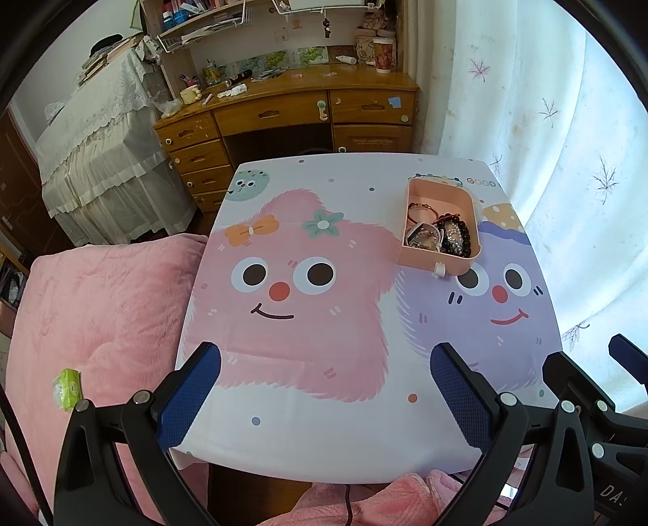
dist the pink box at pixel x=435, y=259 to the counter at pixel x=308, y=437?
(A) 31 cm
(B) 62 cm
A
what is distance of the point at x=175, y=198 to the camera
(A) 121 cm
(B) 59 cm
A
Please estimate how far the point at x=252, y=271 lies from the point at x=355, y=366.
(A) 13 cm
(B) 23 cm
B
Which one's further back, the counter at pixel x=308, y=437 or the point at x=252, y=271?
(A) the counter at pixel x=308, y=437
(B) the point at x=252, y=271
B
Which of the point at x=224, y=211 and the point at x=355, y=366 is at the front, depth-wise?
(A) the point at x=355, y=366
(B) the point at x=224, y=211
A
closest to cam between the pink box at pixel x=435, y=259 and the point at x=142, y=167?
(A) the point at x=142, y=167
(B) the pink box at pixel x=435, y=259
B
What distance is the point at x=145, y=110 from the camera at?
(A) 48 cm
(B) 29 cm
(C) 81 cm
(D) 136 cm
C
What's the distance to the point at x=322, y=388 from the camera position?
(A) 31 cm
(B) 54 cm
A
